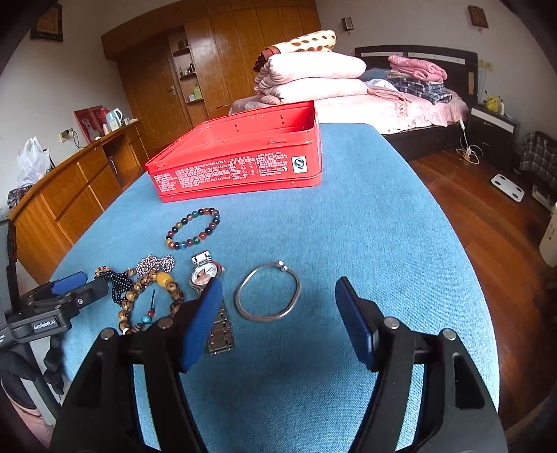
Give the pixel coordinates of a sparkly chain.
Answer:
(155, 264)

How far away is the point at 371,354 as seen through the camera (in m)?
0.061

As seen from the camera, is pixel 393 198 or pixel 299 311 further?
pixel 393 198

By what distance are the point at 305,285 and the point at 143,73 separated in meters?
4.286

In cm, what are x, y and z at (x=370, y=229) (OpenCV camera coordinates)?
(7.9, 0.0, 17.6)

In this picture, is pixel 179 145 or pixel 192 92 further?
pixel 192 92

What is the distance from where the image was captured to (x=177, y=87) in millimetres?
2808

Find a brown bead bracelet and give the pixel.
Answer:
(150, 300)

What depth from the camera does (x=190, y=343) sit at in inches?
2.64

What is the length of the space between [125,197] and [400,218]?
496mm

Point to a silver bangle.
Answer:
[268,296]

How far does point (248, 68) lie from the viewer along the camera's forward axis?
267.2 cm

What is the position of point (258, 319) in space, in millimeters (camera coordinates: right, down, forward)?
(-13, 59, 132)

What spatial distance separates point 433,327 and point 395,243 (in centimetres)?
7.7

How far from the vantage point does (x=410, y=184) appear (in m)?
0.217

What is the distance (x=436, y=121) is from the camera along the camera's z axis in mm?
1128

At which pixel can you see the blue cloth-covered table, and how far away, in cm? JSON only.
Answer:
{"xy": [366, 227], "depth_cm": 17.9}

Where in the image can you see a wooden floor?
[487,216]

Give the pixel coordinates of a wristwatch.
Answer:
(209, 275)

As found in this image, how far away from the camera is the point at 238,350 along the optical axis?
118 mm

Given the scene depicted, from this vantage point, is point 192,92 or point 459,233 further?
point 192,92

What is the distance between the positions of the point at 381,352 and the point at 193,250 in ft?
0.608

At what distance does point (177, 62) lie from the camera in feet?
7.854
